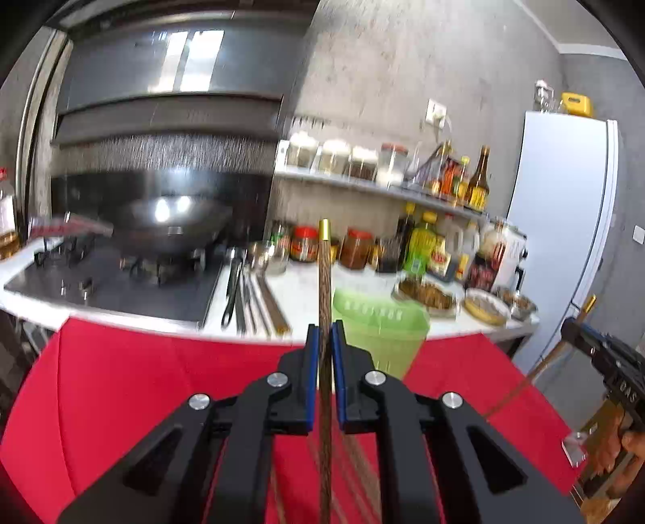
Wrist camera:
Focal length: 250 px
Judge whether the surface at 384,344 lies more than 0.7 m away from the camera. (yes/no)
no

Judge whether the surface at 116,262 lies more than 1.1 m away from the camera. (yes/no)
no

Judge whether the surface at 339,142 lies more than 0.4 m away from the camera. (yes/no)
yes

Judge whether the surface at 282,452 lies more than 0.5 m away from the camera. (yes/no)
no

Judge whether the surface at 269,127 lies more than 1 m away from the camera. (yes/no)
no

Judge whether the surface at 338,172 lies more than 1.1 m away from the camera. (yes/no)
no

